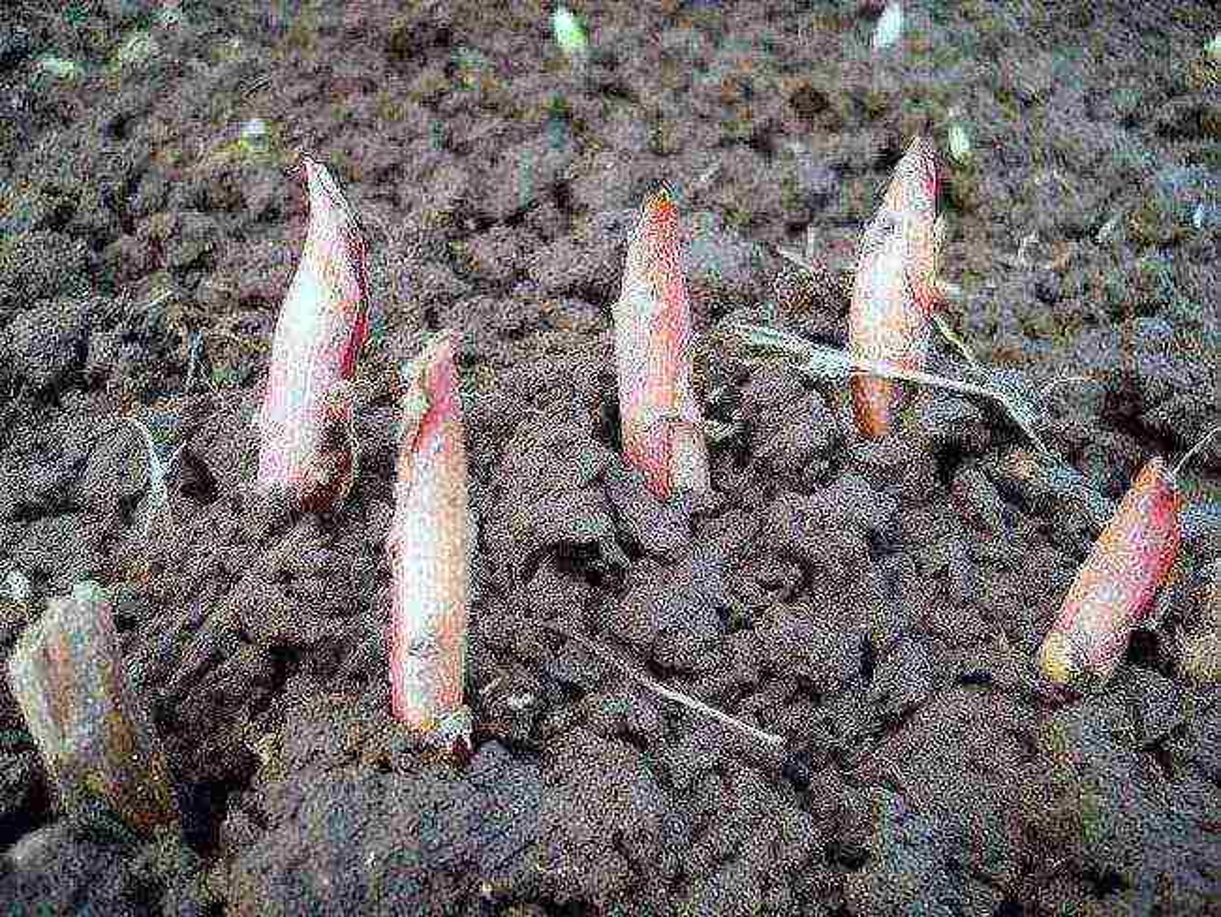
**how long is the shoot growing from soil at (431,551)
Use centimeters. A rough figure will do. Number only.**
6

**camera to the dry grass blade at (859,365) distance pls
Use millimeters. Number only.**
322

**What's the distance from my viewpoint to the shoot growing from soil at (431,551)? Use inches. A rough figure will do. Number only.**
10

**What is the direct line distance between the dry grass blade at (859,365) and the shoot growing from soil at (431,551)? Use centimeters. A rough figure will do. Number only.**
10

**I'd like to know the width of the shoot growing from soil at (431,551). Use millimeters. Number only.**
12

